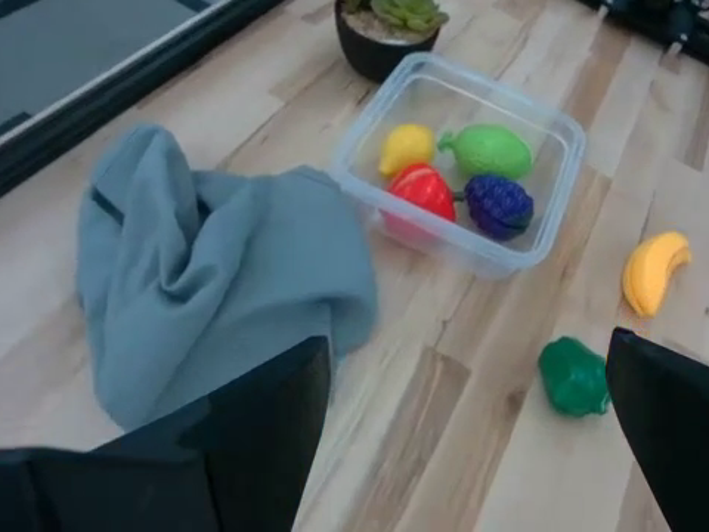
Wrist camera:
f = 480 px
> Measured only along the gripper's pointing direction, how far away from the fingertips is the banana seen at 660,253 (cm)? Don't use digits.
Twenty-nine centimetres.
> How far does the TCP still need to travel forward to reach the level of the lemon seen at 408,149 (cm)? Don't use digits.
Thirty-one centimetres.
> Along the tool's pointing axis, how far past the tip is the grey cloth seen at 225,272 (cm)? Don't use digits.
Sixteen centimetres.
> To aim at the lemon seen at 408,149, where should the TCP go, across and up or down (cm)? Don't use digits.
Left two centimetres, up one centimetre.
